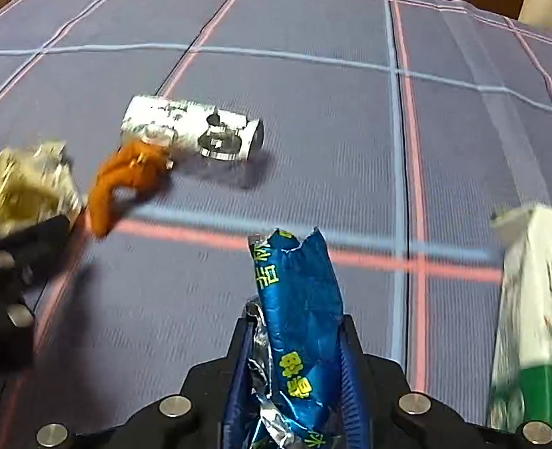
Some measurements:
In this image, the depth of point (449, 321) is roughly 16.6 cm.
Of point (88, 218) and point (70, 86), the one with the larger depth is point (70, 86).
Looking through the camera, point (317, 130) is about 23.9 cm away.
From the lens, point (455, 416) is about 7.0 cm away.
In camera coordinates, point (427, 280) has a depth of 17.8 cm.
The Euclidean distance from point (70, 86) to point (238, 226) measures 18.8 cm.
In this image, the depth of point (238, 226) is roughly 19.4 cm.
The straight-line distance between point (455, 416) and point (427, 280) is 11.5 cm.
